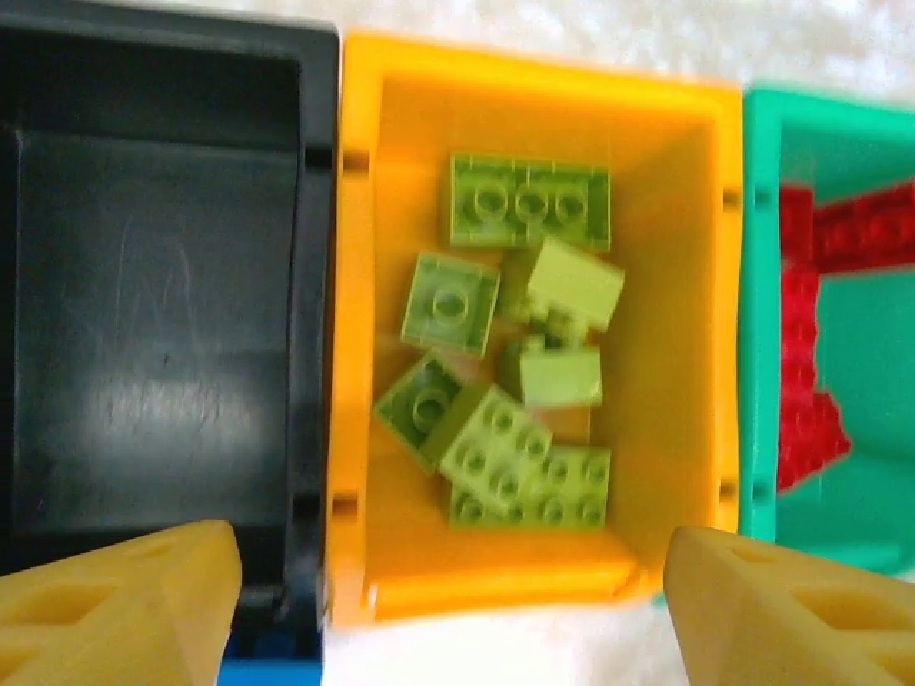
Q: Rotate this picture by 180°. Which side is the red lego at column 865, row 232 on relative to the lime green lego at column 503, row 203, right or left?
A: left
Q: Shifting the red lego at column 865, row 232 which way, right or left in the camera view, would widen the horizontal gap between it and the lime green lego at column 503, row 203?
A: right
